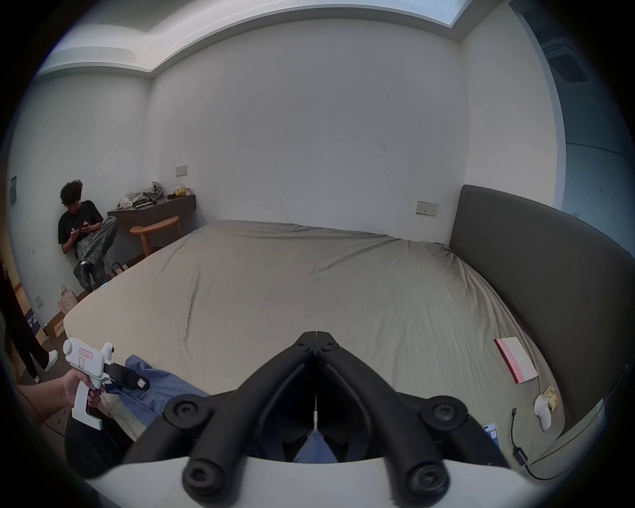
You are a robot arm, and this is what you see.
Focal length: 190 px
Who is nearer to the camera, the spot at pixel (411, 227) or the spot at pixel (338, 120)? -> spot at pixel (338, 120)
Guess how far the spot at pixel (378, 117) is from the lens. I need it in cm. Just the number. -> 103.1
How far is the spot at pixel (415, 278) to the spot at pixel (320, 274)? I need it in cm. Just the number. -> 45.8
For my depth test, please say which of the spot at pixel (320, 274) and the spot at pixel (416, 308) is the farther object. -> spot at pixel (320, 274)
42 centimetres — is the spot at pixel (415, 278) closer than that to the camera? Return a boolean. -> False
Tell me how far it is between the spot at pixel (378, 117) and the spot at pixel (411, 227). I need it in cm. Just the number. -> 83.7
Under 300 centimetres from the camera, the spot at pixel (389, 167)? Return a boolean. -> True
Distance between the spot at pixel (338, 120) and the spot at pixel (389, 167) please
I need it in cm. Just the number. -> 49.1
